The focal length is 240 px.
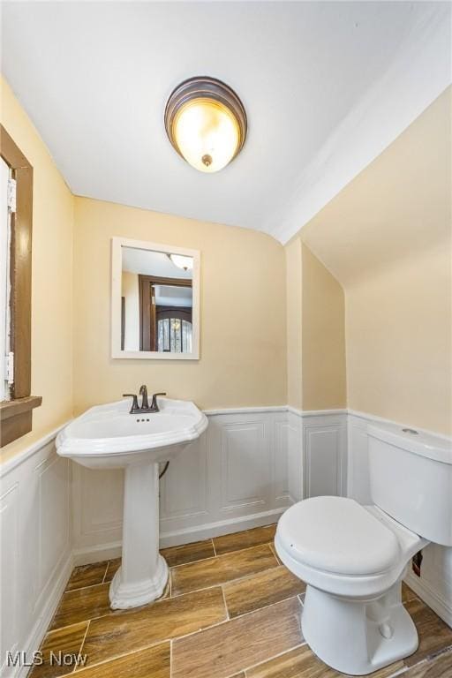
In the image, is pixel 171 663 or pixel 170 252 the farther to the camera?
pixel 170 252

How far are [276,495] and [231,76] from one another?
2.19 metres

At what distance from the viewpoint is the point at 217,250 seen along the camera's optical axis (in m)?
1.65

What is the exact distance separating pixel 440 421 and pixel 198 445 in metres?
1.28

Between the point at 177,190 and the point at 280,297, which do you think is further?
the point at 280,297

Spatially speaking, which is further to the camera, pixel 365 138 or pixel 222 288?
pixel 222 288

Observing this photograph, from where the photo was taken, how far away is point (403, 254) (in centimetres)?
126

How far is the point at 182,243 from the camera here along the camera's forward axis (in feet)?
5.18

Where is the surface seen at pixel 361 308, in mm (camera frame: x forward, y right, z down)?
(1579, 886, -199)

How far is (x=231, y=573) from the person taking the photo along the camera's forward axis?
1283 mm

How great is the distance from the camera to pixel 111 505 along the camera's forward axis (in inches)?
55.1

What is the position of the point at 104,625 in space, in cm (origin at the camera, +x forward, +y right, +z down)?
(103, -52, 122)

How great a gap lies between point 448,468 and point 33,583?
66.5 inches

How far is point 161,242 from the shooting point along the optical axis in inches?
60.7

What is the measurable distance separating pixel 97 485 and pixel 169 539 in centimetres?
55

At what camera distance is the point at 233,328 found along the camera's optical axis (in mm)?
1656

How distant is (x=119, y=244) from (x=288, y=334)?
125 centimetres

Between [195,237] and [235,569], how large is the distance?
6.45ft

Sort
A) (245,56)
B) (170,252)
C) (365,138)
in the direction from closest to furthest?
(245,56) → (365,138) → (170,252)

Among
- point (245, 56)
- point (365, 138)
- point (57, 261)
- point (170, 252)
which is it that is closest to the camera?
point (245, 56)

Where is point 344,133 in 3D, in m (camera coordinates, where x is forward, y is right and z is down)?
(1.00, 0.49, -0.85)

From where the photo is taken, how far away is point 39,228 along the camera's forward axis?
41.5 inches

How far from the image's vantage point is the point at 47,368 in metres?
1.11
